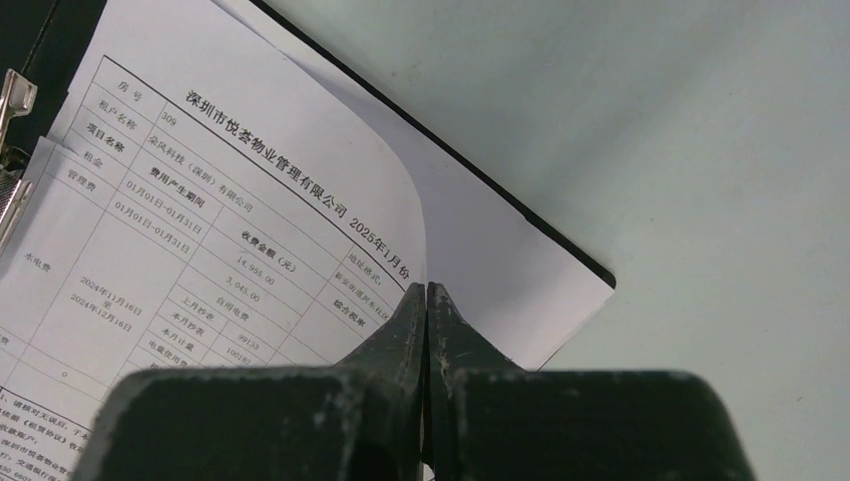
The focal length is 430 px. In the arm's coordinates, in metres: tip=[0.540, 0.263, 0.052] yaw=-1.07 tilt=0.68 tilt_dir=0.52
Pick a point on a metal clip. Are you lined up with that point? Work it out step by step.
Metal clip: at (10, 159)
Going straight down, the gripper lands at: (428, 270)
Gap right in the picture ≈ -0.163 m
Gap up in the picture ≈ 0.045 m
Picture right, in the arm's axes = (cos(yaw), sin(yaw)) = (cos(-1.07), sin(-1.07)) = (0.480, -0.877)
Picture up, in the arm's axes = (-sin(yaw), cos(yaw)) = (0.877, 0.480)
Move = gap right · picture right + gap up · picture up = -0.163 · (0.480, -0.877) + 0.045 · (0.877, 0.480) = (-0.039, 0.165) m
Target = tip + move = (0.540, 0.263) + (-0.039, 0.165) = (0.501, 0.428) m
Length of the move = √((-0.039)² + 0.165²) = 0.170 m
Lined up (within 0.02 m)? 0.170 ≥ 0.02, so no
